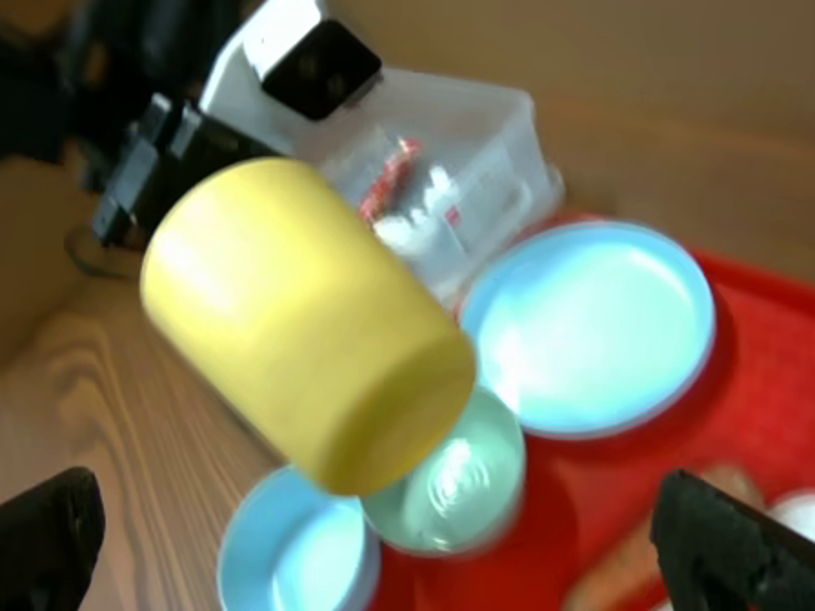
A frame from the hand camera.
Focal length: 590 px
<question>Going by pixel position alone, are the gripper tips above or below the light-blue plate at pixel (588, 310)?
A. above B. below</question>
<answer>B. below</answer>
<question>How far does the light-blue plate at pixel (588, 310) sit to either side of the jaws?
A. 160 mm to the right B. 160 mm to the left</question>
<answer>A. 160 mm to the right</answer>
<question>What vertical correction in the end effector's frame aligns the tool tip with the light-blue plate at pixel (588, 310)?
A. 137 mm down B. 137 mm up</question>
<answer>A. 137 mm down</answer>
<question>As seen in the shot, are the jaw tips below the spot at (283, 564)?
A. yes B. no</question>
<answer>B. no</answer>
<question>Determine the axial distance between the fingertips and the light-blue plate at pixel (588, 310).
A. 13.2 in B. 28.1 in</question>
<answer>A. 13.2 in</answer>
